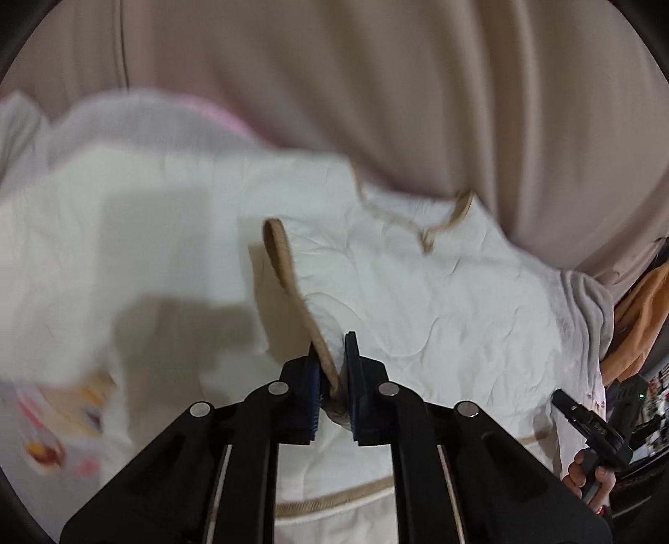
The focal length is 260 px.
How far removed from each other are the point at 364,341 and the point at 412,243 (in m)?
0.122

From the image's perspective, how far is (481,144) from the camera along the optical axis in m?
0.201

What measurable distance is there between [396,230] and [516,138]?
16.7 cm

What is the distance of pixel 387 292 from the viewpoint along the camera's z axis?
8.67 inches

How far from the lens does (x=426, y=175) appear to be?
0.254 metres

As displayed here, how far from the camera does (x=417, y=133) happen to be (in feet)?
0.686

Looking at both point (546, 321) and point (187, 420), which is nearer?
point (187, 420)

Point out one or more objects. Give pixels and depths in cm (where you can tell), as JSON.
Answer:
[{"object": "tan pocket band", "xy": [335, 500]}, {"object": "tan-edged neckline", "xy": [434, 230], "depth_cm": 27.0}, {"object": "cream quilted jacket", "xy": [418, 293], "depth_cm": 23.2}]

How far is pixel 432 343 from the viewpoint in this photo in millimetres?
214

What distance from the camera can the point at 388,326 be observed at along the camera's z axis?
8.17 inches

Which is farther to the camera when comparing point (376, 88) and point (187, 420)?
point (376, 88)

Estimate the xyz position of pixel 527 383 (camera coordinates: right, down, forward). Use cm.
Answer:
(25.1, 14.3, 23.8)

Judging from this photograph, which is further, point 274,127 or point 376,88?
point 274,127

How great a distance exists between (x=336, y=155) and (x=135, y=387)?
275 mm

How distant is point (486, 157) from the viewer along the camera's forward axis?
0.213 metres

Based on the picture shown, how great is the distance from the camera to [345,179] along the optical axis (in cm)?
26.4

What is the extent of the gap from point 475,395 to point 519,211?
244 mm

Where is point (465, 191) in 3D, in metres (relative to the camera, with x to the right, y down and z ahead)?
(0.156, -0.095, 0.264)
